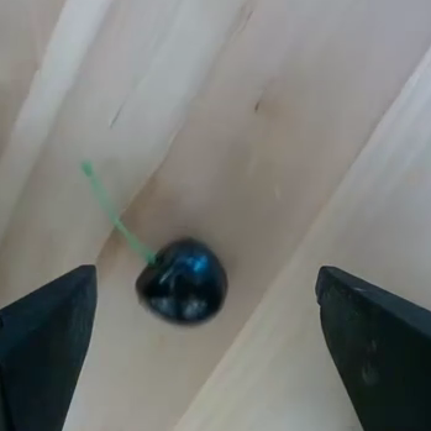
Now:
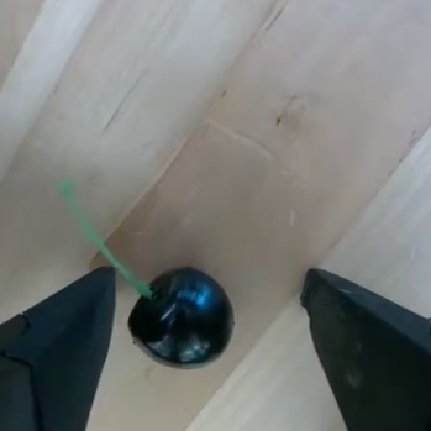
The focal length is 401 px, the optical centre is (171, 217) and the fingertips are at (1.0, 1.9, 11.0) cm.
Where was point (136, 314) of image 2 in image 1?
[142, 279]
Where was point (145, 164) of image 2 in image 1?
[148, 151]
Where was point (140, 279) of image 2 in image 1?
[149, 249]
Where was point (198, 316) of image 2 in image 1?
[194, 280]
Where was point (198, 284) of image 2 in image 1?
[195, 253]
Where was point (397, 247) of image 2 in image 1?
[369, 217]
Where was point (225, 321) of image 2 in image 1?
[218, 285]
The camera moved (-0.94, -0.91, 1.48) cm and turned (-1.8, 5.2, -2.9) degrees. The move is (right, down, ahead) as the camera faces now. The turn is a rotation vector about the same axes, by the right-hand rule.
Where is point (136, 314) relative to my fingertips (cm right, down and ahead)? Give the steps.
Same point in image 1: (142, 279)
Lens distortion: small
With the camera's turn undone = (142, 279) rotated by (1.8, -5.2, 2.9) degrees = (102, 264)
Parallax in y = 264 − 314 = -50 px
Pixels from centre = 264 − 217 = 47 px
Depth = (focal length × move down − pixels from centre × move ahead) / parallax = (401 × (-0.91) − 47 × 1.48) / (-50) = (-364.91 − 69.56) / (-50) = -434.47 / (-50) = 8.7 cm
Right of the camera = (x − centre x) × depth / focal length = (136 − 171) × 8.7 / 401 = -0.8 cm
Down from the camera = (y − centre y) × depth / focal length = (314 − 217) × 8.7 / 401 = 2.1 cm
From the fingertips = (right, down, depth) − fingertips = (-0.8, 2.1, 8.7) − (1.0, 1.9, 11.0) = (-1.8, 0.2, -2.3) cm
Between the fingers? yes
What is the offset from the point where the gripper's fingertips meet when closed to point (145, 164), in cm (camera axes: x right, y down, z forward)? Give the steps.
Same point in image 1: (148, 151)
Lens distortion: small
With the camera's turn undone = (148, 151) rotated by (1.8, -5.2, 2.9) degrees = (115, 135)
Parallax in x = 115 − 145 = -30 px
Pixels from centre = 115 − 171 = -56 px
Depth = (focal length × move right − pixels from centre × move ahead) / parallax = (401 × (-0.94) − (-56) × 1.48) / (-30) = (-376.94 − (-82.88)) / (-30) = -294.06 / (-30) = 9.8 cm
Right of the camera = (x − centre x) × depth / focal length = (145 − 171) × 9.8 / 401 = -0.6 cm
Down from the camera = (y − centre y) × depth / focal length = (164 − 217) × 9.8 / 401 = -1.3 cm
From the fingertips = (right, down, depth) − fingertips = (-0.6, -1.3, 9.8) − (1.0, 1.9, 11.0) = (-1.6, -3.2, -1.2) cm
Between the fingers? no
